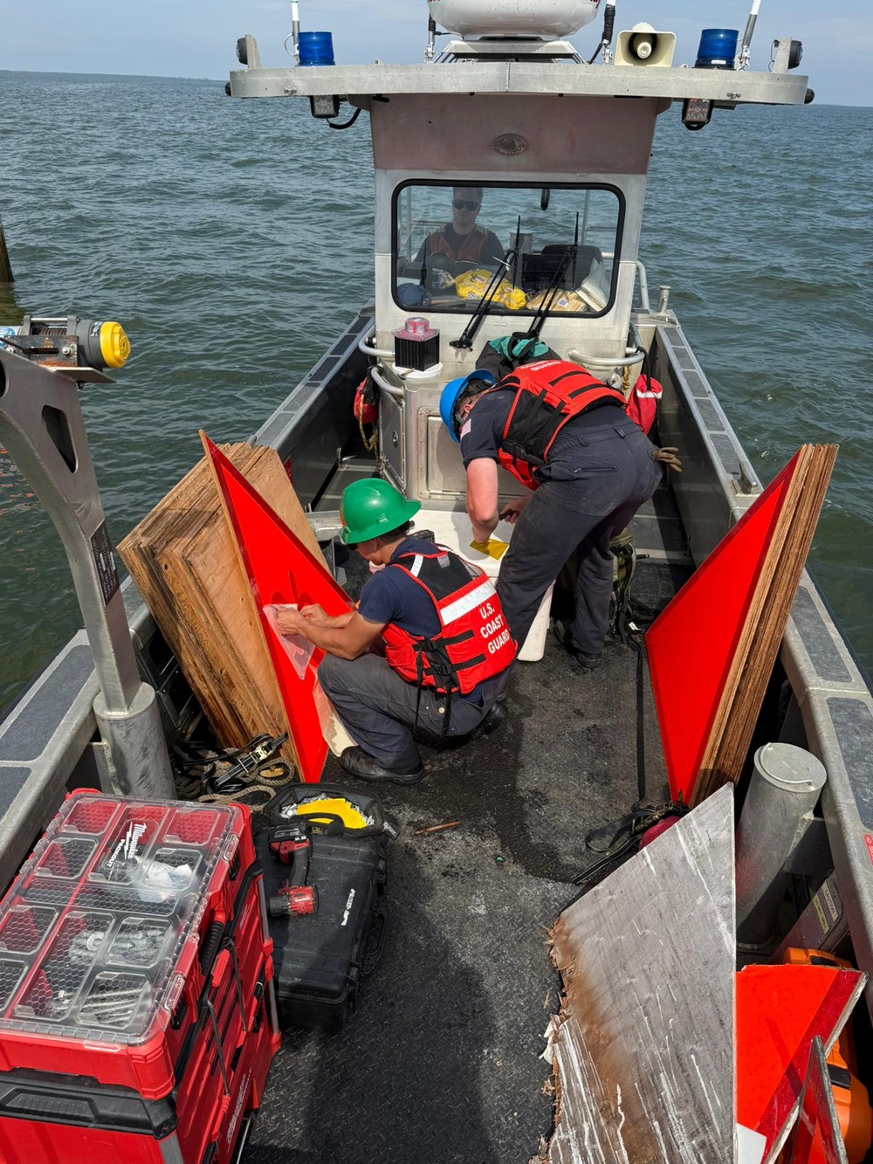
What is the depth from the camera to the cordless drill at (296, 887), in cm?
280.5
